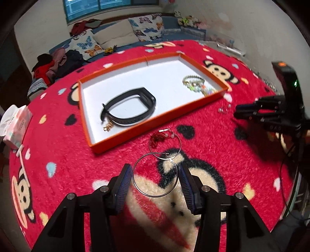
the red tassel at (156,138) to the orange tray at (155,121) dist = 28 mm
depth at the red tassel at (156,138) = 183 mm
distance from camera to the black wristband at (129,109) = 211 mm
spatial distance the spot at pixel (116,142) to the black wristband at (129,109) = 74 mm
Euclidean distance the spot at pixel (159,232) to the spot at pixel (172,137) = 141 mm
